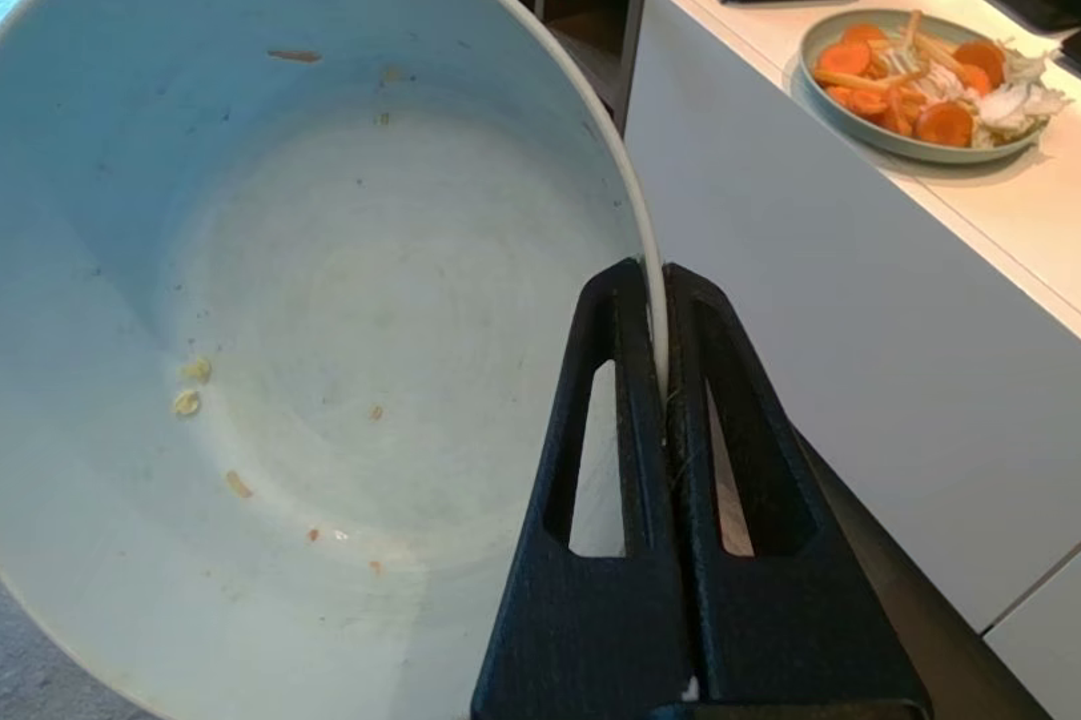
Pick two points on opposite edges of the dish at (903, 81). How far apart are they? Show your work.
True size ~ 19.6 cm
Edge pixels: (802, 50), (1045, 124)
Apparent size = sqrt((1045 - 802)**2 + (124 - 50)**2) = 254 px
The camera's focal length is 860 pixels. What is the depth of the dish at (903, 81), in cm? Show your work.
Distance from the camera = focal length * true size / apparent size = 860 * 19.6 / 254 = 66.4 cm
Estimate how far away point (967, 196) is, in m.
0.625
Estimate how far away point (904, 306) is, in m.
0.664
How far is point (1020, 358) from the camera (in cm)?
58.8
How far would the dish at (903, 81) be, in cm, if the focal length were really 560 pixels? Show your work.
Distance from the camera = focal length * true size / apparent size = 560 * 19.6 / 254 = 43.2 cm
